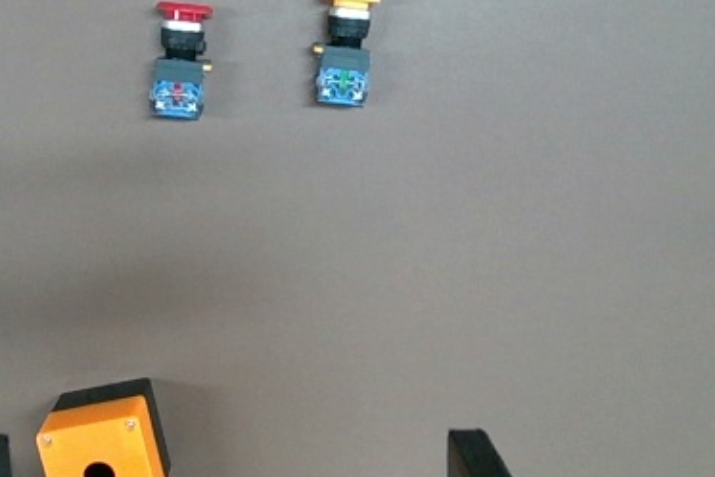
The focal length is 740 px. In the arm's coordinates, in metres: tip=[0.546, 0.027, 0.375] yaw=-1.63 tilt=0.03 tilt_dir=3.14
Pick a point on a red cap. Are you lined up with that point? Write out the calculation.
Red cap: pixel (173, 10)
Going straight down, the gripper lands at: (257, 182)
Gap right in the picture ≈ -0.053 m
Gap up in the picture ≈ 0.121 m
Picture right, in the arm's axes = (cos(yaw), sin(yaw)) = (cos(-1.63), sin(-1.63)) = (-0.059, -0.998)
Picture up, in the arm's axes = (-sin(yaw), cos(yaw)) = (0.998, -0.059)
Move = gap right × picture right + gap up × picture up = -0.053 × (-0.059, -0.998) + 0.121 × (0.998, -0.059) = (0.124, 0.046) m
Target = tip + move = (0.546, 0.027) + (0.124, 0.046) = (0.670, 0.073) m
Length of the move = √(0.124² + 0.046²) = 0.132 m
Lined up (within 0.02 m)? 0.132 ≥ 0.02, so no
